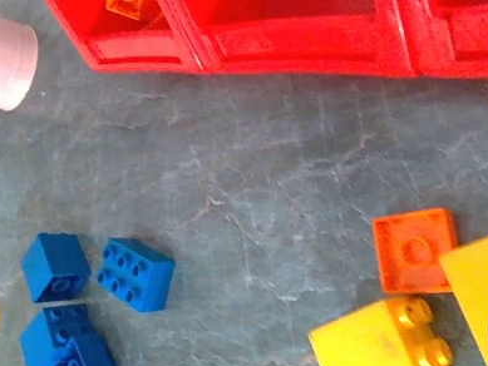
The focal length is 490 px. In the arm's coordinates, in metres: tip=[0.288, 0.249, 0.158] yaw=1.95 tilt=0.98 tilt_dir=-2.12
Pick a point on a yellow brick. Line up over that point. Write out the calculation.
Yellow brick: at (379, 355)
Going straight down, the gripper lands at: (451, 288)
Gap right in the image ≈ -0.029 m
Gap up in the image ≈ -0.025 m
Image right, in the arm's axes = (cos(yaw), sin(yaw)) = (cos(1.95), sin(1.95)) = (-0.370, 0.929)
Image up, in the arm's axes = (-sin(yaw), cos(yaw)) = (-0.929, -0.370)
Move = gap right × image right + gap up × image up = -0.029 × (-0.370, 0.929) + (-0.025) × (-0.929, -0.370) = (0.034, -0.018) m
Goal = tip + move = (0.288, 0.249) + (0.034, -0.018) = (0.322, 0.231) m
Length of the move = √(0.034² + (-0.018)²) = 0.038 m
Lined up to begin with (within 0.02 m)? 0.038 ≥ 0.02, so no
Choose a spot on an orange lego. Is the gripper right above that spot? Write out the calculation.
Orange lego: at (412, 240)
Going straight down, the gripper lands at: (451, 288)
Gap right in the image ≈ -0.022 m
Gap up in the image ≈ 0.018 m
Image right, in the arm's axes = (cos(yaw), sin(yaw)) = (cos(1.95), sin(1.95)) = (-0.370, 0.929)
Image up, in the arm's axes = (-sin(yaw), cos(yaw)) = (-0.929, -0.370)
Move = gap right × image right + gap up × image up = -0.022 × (-0.370, 0.929) + 0.018 × (-0.929, -0.370) = (-0.009, -0.027) m
Goal = tip + move = (0.288, 0.249) + (-0.009, -0.027) = (0.279, 0.222) m
Length of the move = √((-0.009)² + (-0.027)²) = 0.028 m
Lined up (within 0.02 m)? 0.028 ≥ 0.02, so no
